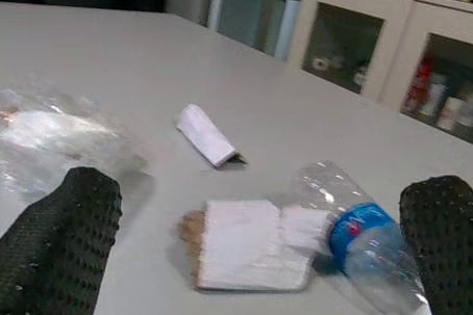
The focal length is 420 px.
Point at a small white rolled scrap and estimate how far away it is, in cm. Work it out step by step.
Pixel: (203, 134)
Endpoints: (195, 150), (219, 130)
Span in the image = sqrt((219 - 195)^2 + (150 - 130)^2) = 31 px
Actual span: about 3.1 cm
Depth = focal length * actual span / span in the image = 420 * 3.1 / 31 = 42.0 cm
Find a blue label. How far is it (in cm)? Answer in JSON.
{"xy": [366, 237], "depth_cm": 26.1}
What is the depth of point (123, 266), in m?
0.263
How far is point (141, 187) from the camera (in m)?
0.349
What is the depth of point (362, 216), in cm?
27.7
